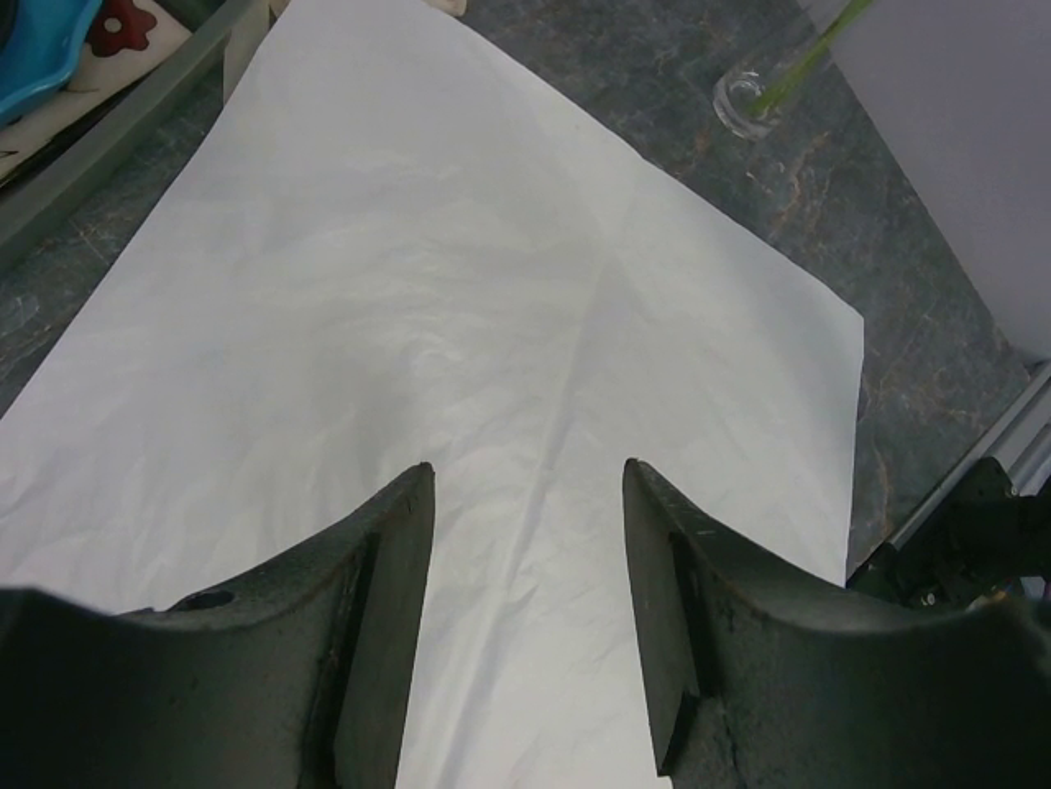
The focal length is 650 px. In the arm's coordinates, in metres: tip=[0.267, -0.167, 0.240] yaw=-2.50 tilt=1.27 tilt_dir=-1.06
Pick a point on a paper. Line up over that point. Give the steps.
Paper: at (406, 262)
Going straight down, the gripper lands at: (367, 570)
Gap right in the picture ≈ 0.007 m
Gap up in the picture ≈ 0.188 m
Picture right, in the arm's axes = (cos(yaw), sin(yaw)) = (cos(-2.50), sin(-2.50)) = (-0.801, -0.598)
Picture up, in the arm's axes = (-sin(yaw), cos(yaw)) = (0.598, -0.801)
Move = gap right × picture right + gap up × picture up = 0.007 × (-0.801, -0.598) + 0.188 × (0.598, -0.801) = (0.107, -0.155) m
Goal = tip + move = (0.267, -0.167) + (0.107, -0.155) = (0.374, -0.322) m
Distance to move = √(0.107² + (-0.155)²) = 0.188 m
Lined up already (within 0.02 m)? 0.188 ≥ 0.02, so no
